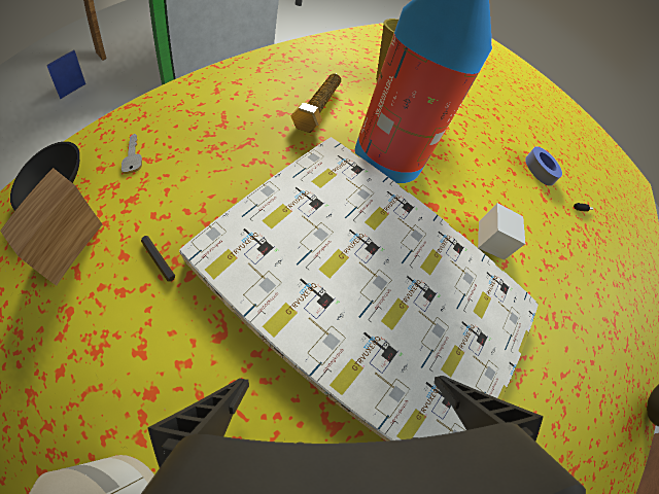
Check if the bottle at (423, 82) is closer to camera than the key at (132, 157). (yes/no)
yes

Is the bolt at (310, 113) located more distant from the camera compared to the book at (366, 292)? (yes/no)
yes

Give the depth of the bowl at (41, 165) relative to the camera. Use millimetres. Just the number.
195

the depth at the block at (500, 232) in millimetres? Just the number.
221

